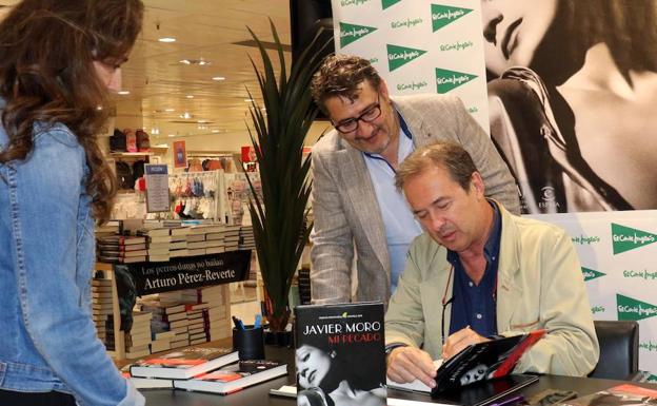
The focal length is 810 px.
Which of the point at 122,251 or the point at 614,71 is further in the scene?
the point at 122,251

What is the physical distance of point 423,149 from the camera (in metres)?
2.29

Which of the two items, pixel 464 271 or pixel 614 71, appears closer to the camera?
pixel 464 271

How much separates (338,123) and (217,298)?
4.84 metres

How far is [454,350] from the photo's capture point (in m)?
1.94

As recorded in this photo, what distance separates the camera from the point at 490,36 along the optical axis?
353 cm

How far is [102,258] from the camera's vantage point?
653 centimetres

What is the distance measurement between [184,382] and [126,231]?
4755 millimetres

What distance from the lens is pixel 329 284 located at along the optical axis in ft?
9.48

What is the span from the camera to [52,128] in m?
1.38

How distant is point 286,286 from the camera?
3998 mm

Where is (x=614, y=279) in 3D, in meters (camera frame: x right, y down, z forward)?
(1.15, 0.31, 3.23)

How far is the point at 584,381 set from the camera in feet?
6.22

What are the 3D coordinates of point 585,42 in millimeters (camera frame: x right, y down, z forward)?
(1047, -651, 3277)

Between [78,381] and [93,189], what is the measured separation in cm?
34

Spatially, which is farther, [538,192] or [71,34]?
[538,192]

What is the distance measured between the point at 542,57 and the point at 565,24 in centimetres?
16

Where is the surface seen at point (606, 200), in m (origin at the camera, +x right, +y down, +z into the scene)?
(1.12, -0.01, 3.25)

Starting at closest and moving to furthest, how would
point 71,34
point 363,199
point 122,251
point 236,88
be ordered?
point 71,34 → point 363,199 → point 122,251 → point 236,88

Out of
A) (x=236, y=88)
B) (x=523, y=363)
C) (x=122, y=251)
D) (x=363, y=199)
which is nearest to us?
(x=523, y=363)

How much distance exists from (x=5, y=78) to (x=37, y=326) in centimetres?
43

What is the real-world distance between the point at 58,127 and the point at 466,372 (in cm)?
106

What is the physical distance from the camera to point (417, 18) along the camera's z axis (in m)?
3.71
